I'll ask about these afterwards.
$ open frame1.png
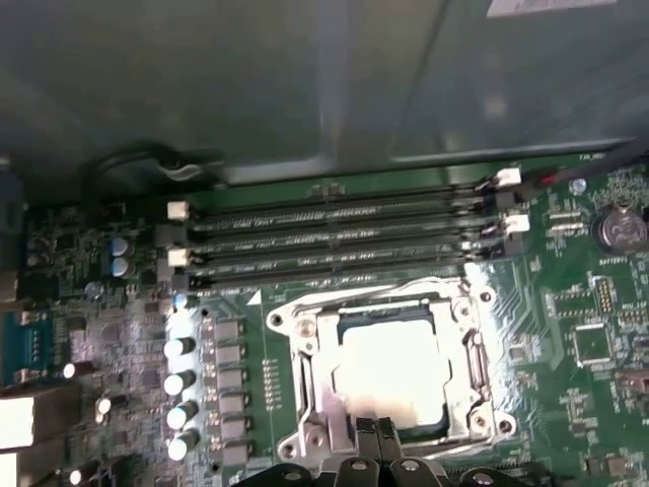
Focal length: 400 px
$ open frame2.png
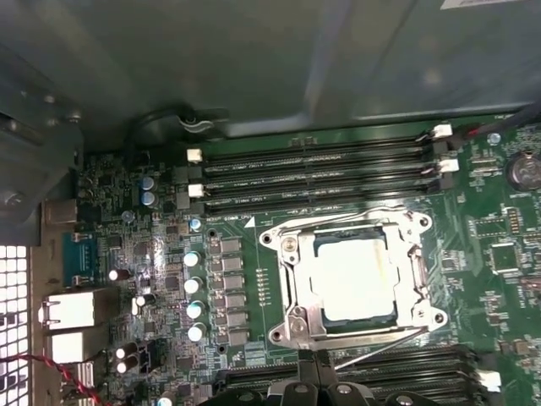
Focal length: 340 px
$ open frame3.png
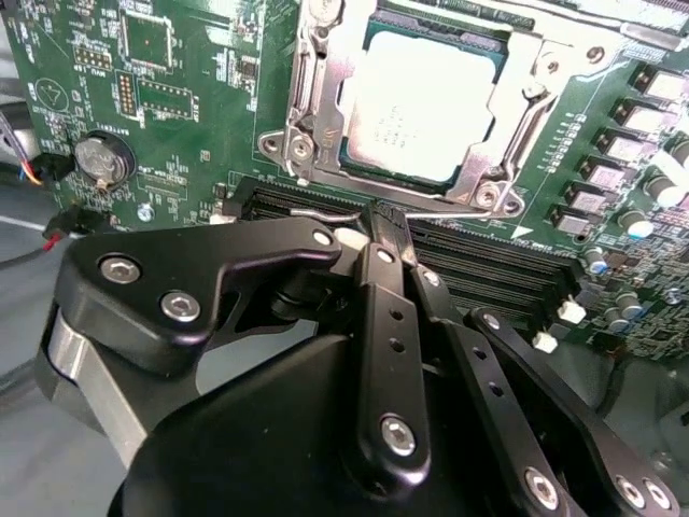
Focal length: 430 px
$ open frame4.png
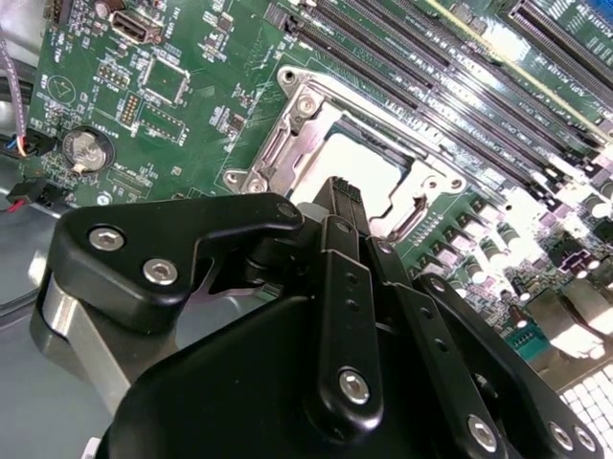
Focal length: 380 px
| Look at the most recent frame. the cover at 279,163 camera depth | 17.6 cm |
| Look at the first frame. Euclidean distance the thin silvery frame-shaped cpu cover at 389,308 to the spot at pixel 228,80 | 11.2 cm |
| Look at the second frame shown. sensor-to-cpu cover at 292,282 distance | 19.0 cm |
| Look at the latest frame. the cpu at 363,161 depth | 17.1 cm |
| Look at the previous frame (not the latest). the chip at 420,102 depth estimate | 13.4 cm |
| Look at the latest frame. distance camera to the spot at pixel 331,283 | 8.8 cm |
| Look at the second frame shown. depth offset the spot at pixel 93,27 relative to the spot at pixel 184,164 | -10.0 cm |
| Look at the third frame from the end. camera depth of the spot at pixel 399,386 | 18.4 cm |
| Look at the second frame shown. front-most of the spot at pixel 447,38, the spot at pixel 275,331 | The spot at pixel 447,38 |
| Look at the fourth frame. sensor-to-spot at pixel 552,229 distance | 19.6 cm |
